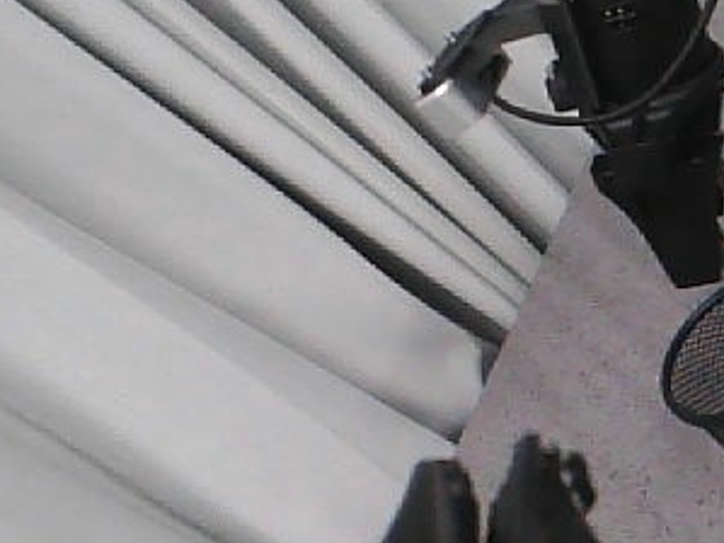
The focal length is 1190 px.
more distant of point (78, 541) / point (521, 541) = point (78, 541)
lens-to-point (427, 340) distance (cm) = 92.4
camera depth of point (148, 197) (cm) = 81.3
